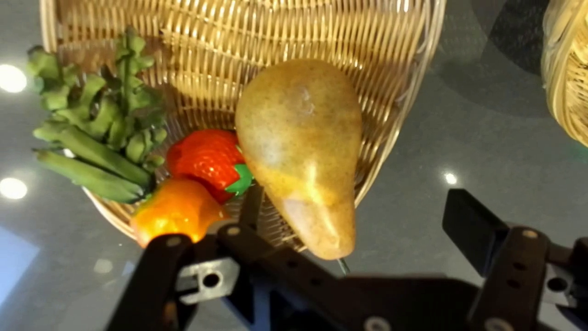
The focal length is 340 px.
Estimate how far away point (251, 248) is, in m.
0.105
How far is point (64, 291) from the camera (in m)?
0.273
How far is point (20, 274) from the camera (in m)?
0.259
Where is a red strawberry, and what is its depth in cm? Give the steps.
Pixel: (205, 156)
Edges: (192, 132), (226, 200)
Size in pixels = √((226 − 192)² + (200 − 132)²) = 76 px
Actual size ≈ 4.2 cm
Depth = focal length × actual size ÷ size in pixels = 340 × 4.2 ÷ 76 = 18.8 cm
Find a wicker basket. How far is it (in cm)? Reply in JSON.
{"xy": [215, 38], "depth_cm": 18.5}
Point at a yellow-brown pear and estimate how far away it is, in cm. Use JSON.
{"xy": [299, 111], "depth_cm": 14.4}
